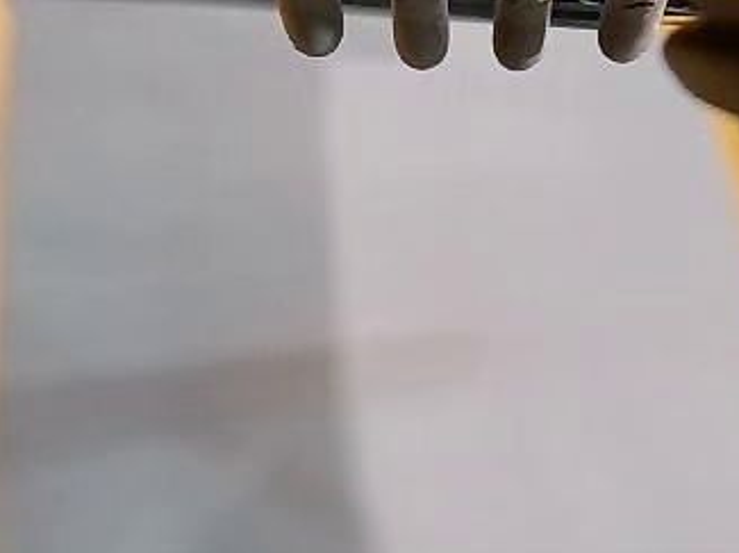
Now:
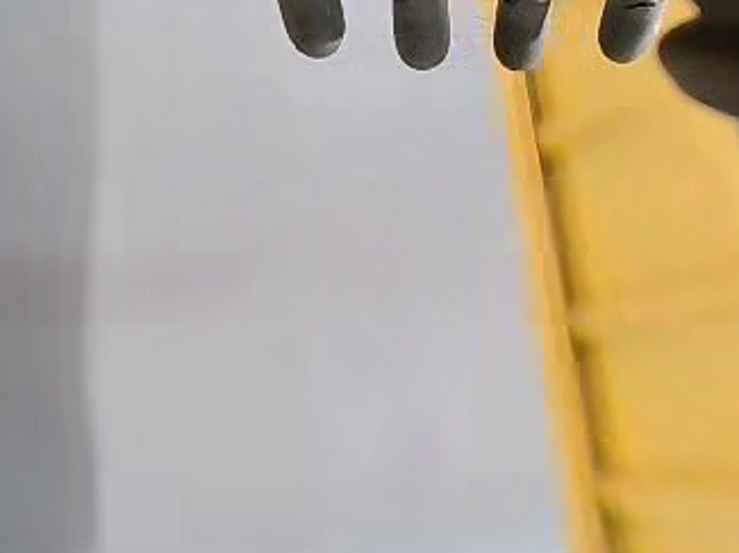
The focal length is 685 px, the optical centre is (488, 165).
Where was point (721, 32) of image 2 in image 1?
on the gripper
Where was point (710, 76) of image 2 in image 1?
on the gripper
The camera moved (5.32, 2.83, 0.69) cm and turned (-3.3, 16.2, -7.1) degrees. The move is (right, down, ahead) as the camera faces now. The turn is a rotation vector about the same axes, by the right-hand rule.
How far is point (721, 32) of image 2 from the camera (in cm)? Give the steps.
Same point in image 1: it moves with the camera, so can't triangulate
Depth: about 6.5 cm
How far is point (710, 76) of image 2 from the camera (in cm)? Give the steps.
Same point in image 1: it moves with the camera, so can't triangulate
Depth: about 6.6 cm
